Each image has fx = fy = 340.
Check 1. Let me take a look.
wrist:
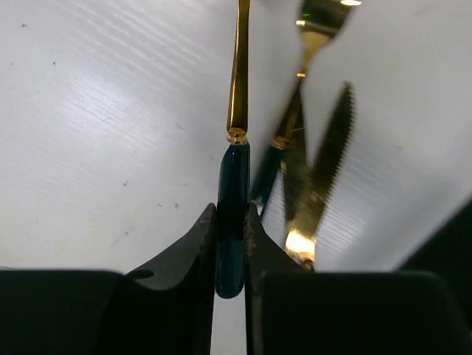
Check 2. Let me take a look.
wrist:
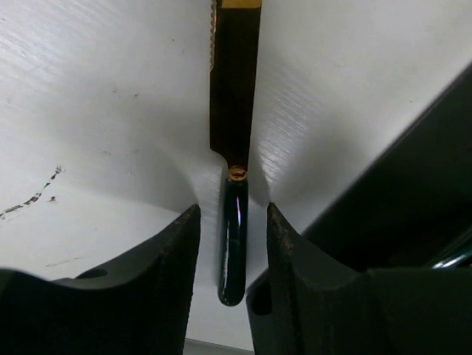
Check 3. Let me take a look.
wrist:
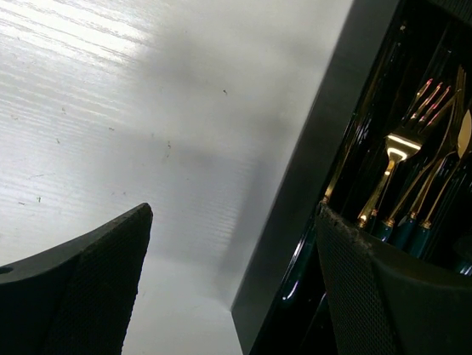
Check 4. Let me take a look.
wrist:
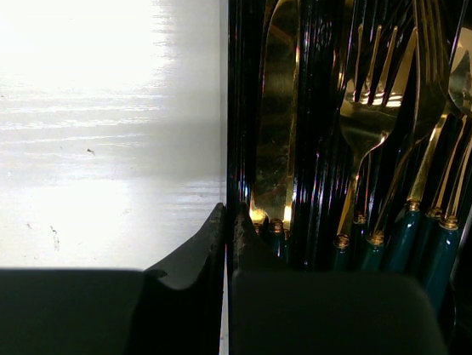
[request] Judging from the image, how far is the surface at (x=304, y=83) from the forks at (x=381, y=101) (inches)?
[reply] 1.4
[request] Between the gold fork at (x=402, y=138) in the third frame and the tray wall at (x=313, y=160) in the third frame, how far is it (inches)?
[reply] 2.4
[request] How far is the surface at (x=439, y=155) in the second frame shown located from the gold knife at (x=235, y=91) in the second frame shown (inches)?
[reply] 3.7
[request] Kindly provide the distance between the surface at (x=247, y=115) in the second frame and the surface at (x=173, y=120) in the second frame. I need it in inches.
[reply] 1.1
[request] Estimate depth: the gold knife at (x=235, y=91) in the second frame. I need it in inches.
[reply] 4.6
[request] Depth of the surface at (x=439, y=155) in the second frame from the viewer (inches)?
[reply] 5.6
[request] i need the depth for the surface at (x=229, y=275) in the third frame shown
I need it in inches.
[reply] 9.9
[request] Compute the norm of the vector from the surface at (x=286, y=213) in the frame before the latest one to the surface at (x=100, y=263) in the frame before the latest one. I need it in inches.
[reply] 5.6
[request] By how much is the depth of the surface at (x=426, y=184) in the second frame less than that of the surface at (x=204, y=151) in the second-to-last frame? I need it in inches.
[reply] 2.7
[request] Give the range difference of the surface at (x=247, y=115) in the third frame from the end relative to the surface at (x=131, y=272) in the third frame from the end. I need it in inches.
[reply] 1.9
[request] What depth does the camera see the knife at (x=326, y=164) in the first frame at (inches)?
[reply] 7.4
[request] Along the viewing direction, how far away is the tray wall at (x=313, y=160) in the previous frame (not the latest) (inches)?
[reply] 8.1
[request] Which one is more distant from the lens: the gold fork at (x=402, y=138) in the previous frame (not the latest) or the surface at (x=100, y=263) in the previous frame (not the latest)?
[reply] gold fork at (x=402, y=138) in the previous frame (not the latest)
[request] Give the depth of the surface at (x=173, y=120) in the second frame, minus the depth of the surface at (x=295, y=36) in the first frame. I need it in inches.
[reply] -1.4
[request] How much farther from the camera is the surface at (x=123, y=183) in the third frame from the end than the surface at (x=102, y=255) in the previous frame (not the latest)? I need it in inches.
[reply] 1.4
